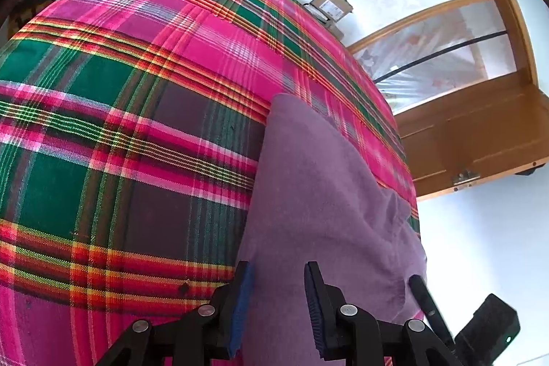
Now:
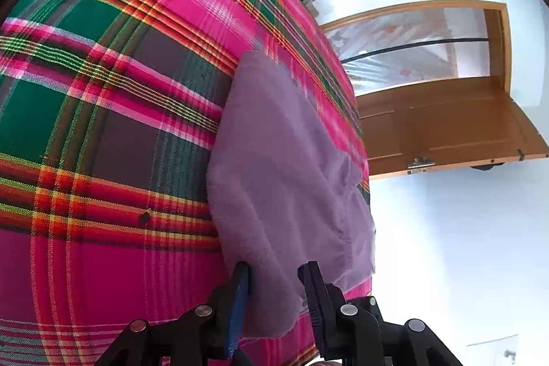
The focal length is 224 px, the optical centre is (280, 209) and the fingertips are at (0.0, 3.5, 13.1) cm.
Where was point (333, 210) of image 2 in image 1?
[380, 255]
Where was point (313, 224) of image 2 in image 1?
[358, 274]
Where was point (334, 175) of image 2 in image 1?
[381, 218]
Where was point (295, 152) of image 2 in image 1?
[335, 204]
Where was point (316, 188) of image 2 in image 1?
[359, 237]
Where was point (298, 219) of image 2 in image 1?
[342, 271]
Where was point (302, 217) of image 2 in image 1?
[346, 269]
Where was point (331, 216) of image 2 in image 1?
[378, 261]
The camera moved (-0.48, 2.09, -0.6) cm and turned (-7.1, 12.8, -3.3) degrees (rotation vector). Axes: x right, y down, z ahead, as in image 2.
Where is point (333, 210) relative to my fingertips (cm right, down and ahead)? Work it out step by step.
Match in image 1: (380, 255)
Lens distortion: too large to triangulate
Estimated depth ~ 21.9 cm
Right of the camera = (x - centre x) * depth / focal length = (333 - 280) * 21.9 / 224 = 5.2 cm
Down from the camera = (y - centre y) * depth / focal length = (210 - 209) * 21.9 / 224 = 0.1 cm
From the fingertips = (right, down, depth) - fingertips = (5.2, 0.1, 21.9) - (0.0, 3.5, 13.1) = (5.2, -3.4, 8.8) cm
Is that point where the fingertips would close? no
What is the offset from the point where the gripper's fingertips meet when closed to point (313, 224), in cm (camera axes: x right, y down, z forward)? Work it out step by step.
Match in image 1: (358, 274)
Lens distortion: too large to triangulate
Estimated depth ~ 20.2 cm
Right of the camera = (x - centre x) * depth / focal length = (313 - 280) * 20.2 / 224 = 3.0 cm
Down from the camera = (y - centre y) * depth / focal length = (224 - 209) * 20.2 / 224 = 1.4 cm
From the fingertips = (right, down, depth) - fingertips = (3.0, 1.4, 20.2) - (0.0, 3.5, 13.1) = (3.0, -2.1, 7.1) cm
Is that point where the fingertips would close? no
